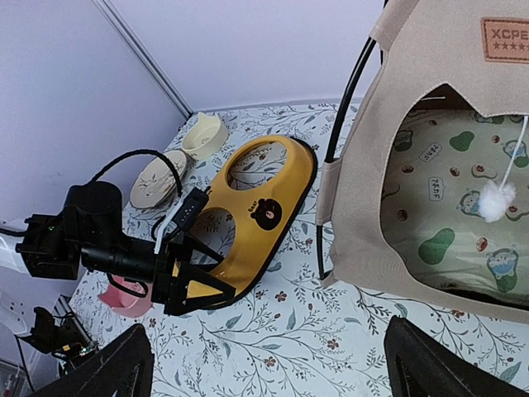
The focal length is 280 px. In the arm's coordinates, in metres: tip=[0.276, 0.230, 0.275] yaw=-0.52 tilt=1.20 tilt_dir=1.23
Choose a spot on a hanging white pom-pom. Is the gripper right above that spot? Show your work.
Hanging white pom-pom: at (494, 201)
Where the gripper would land: (364, 373)
Offset right in the image ≈ 0.231 m
Offset up in the image ≈ 0.164 m
Image right, in the arm's axes = (cos(yaw), sin(yaw)) = (cos(-0.52), sin(-0.52)) = (0.868, -0.497)
Image up, in the arm's axes = (-sin(yaw), cos(yaw)) = (0.497, 0.868)
Move = offset right × image right + offset up × image up = 0.231 × (0.868, -0.497) + 0.164 × (0.497, 0.868) = (0.282, 0.028) m
Target = tip + move = (0.276, 0.230) + (0.282, 0.028) = (0.558, 0.258) m
Length of the move = √(0.282² + 0.028²) = 0.283 m
Lined up (within 0.02 m)? 0.283 ≥ 0.02, so no
